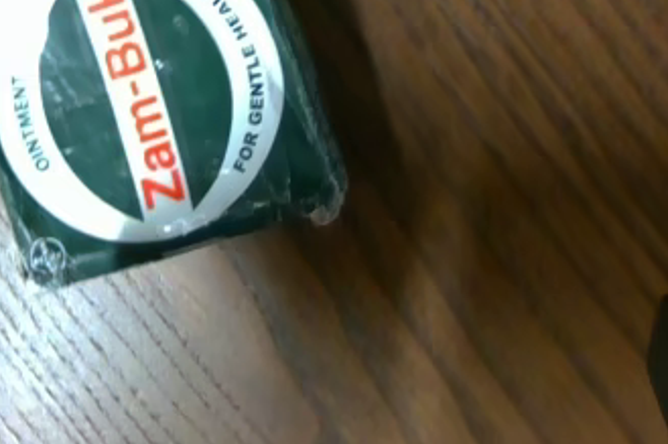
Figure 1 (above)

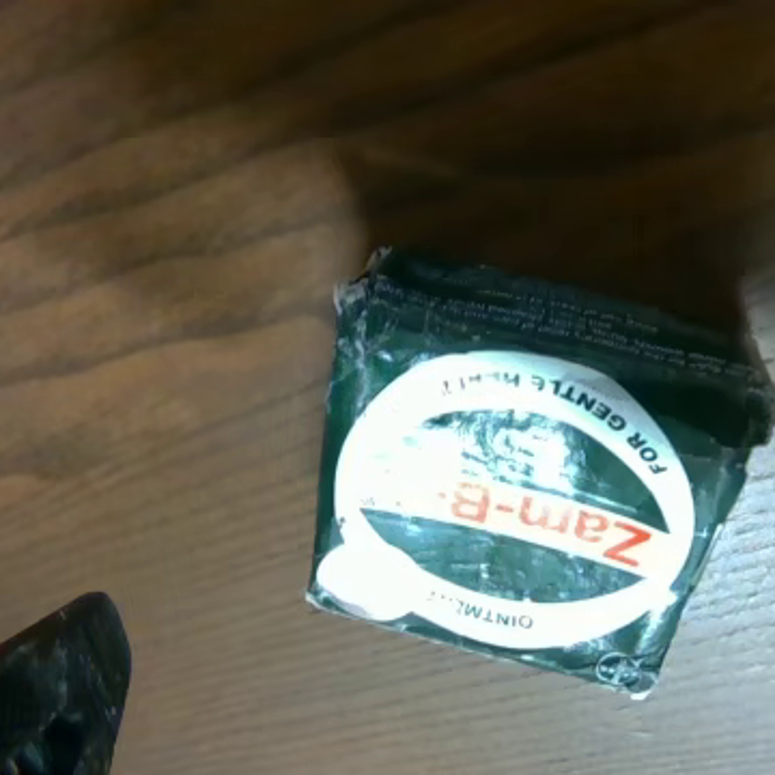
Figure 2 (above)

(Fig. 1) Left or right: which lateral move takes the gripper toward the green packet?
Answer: left
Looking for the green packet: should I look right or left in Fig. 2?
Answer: right
